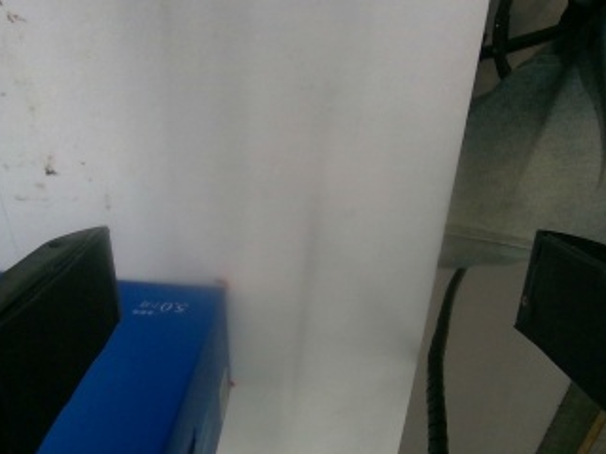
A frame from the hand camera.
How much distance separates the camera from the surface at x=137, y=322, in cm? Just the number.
24.7

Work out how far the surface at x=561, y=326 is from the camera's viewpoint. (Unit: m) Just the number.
0.083

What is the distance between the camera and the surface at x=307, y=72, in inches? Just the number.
9.0

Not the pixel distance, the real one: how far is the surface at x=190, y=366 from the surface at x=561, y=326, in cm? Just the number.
18.5

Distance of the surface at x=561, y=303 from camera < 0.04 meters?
No.

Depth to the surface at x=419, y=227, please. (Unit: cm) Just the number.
26.4

